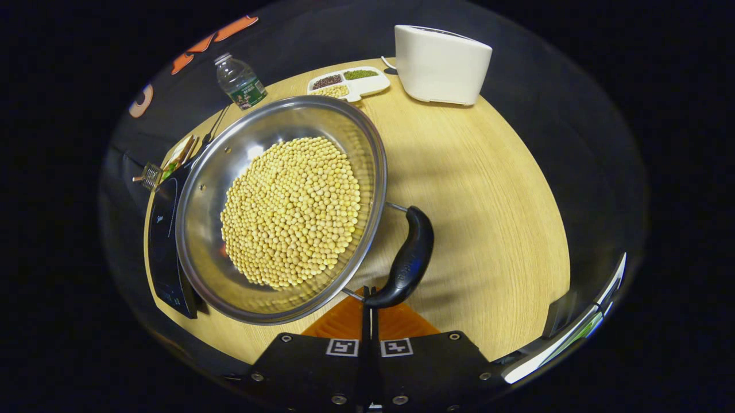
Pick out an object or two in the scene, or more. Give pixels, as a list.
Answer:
- bottle (238, 81)
- divided tray (347, 85)
- toaster (441, 63)
- table (488, 206)
- cooktop (163, 241)
- pot (281, 209)

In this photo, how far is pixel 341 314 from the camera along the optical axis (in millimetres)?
104

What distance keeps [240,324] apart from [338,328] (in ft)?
0.71

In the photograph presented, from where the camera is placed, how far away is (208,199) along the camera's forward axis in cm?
21.0

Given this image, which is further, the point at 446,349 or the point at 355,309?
the point at 355,309

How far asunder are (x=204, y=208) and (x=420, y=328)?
0.31 m

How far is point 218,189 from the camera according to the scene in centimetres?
21.9

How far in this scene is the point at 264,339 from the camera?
0.18 m

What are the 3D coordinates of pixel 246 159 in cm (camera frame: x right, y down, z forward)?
(-17.6, -11.0, 22.6)

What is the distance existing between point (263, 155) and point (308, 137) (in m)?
0.07

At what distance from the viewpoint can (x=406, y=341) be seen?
0.07 m

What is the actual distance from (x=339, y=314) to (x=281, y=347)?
0.05 meters

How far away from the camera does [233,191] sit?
222 mm

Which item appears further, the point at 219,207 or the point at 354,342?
the point at 219,207

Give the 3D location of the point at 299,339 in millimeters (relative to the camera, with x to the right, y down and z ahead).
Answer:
(-30, 59, 66)

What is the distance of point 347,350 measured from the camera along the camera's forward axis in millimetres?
62

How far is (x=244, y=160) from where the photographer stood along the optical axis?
226 mm

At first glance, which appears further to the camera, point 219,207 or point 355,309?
point 219,207
